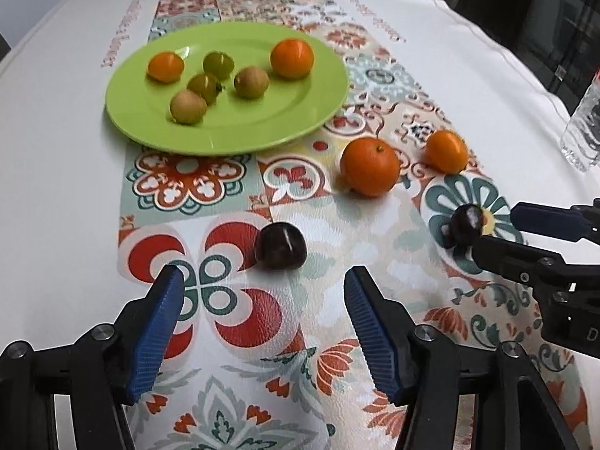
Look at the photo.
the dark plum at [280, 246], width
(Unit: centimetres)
Around 2.7 centimetres.

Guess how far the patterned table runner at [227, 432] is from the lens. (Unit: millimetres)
Around 120 millimetres.

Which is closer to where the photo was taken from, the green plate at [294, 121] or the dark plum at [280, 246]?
The dark plum.

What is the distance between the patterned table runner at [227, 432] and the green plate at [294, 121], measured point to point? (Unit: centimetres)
Around 20.4 centimetres.

